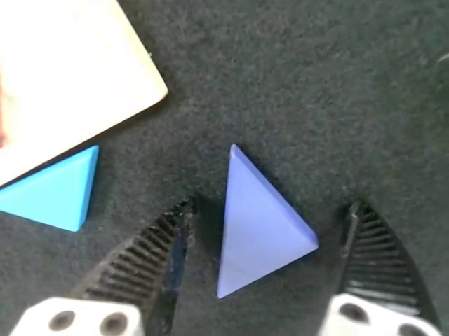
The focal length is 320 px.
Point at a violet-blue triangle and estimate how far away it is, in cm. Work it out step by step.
Location: (256, 232)
Opposite edges: (224, 221), (311, 229)
Span in the image = √((311 - 224)² + (229 - 221)²) = 87 px
Actual span ≈ 3.3 cm
Distance = focal length · actual span / span in the image = 320 · 3.3 / 87 = 12.1 cm
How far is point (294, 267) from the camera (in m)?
0.13
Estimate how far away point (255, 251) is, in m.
0.12
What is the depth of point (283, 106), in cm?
10.3
